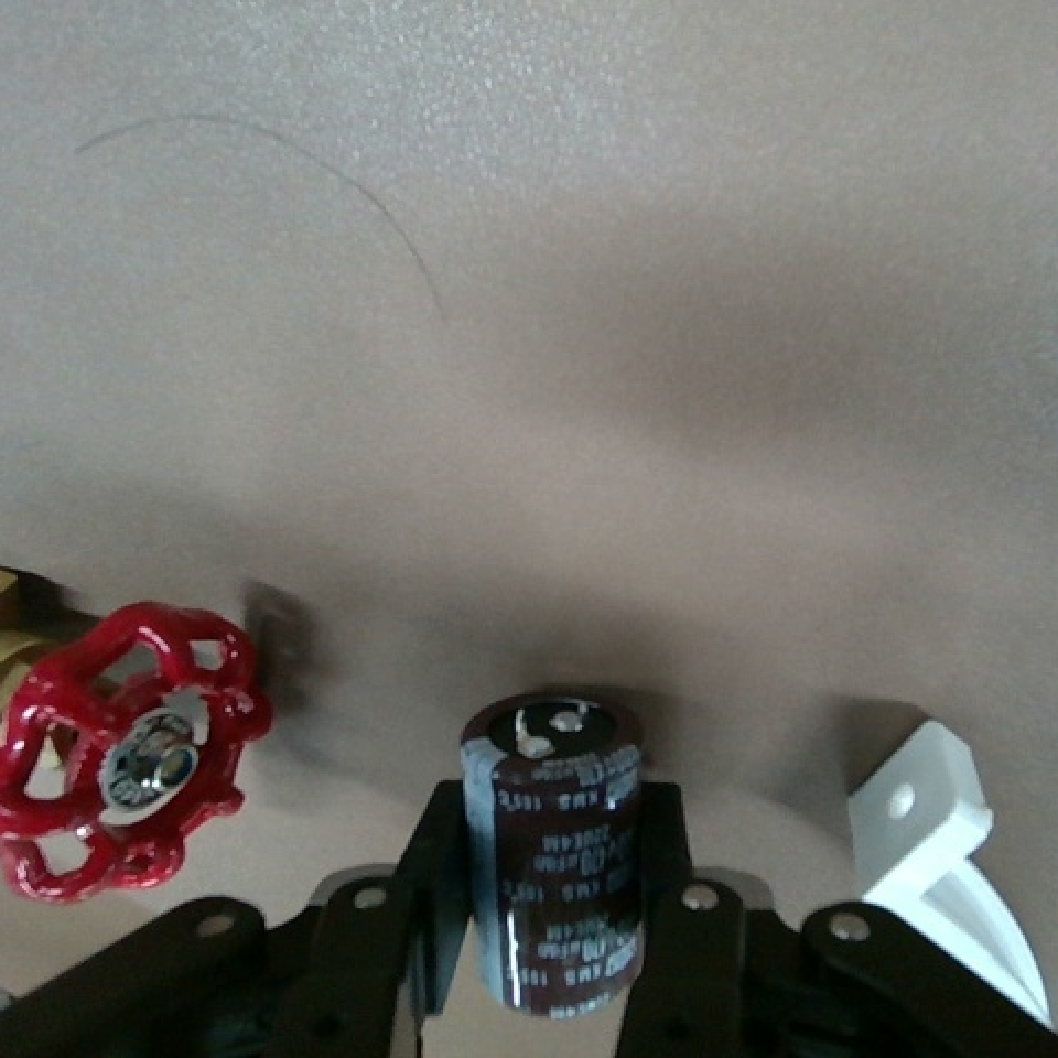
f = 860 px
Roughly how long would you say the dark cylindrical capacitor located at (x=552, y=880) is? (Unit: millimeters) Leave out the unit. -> 51
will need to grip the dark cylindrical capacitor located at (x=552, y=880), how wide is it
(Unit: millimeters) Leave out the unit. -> 27
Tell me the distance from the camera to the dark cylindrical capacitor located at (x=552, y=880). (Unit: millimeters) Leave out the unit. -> 130
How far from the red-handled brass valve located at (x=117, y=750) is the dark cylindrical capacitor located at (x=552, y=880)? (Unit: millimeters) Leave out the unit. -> 71
